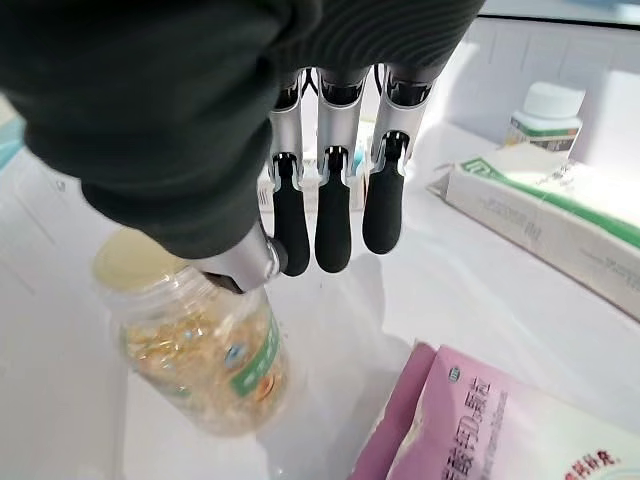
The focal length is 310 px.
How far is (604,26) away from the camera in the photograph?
21.6cm

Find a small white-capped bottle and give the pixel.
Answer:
[544, 115]
